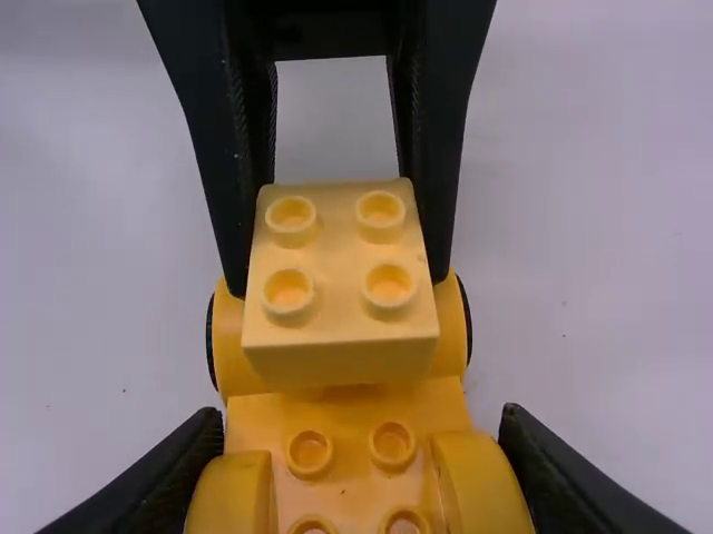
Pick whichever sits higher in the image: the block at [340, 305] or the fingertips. The block at [340, 305] is higher in the image.
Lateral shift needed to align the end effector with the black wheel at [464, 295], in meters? Approximately 0.025 meters to the right.
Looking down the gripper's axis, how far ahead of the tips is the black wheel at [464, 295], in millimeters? 24 millimeters from the fingertips.
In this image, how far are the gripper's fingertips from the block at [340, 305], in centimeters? Approximately 3.5 centimeters.
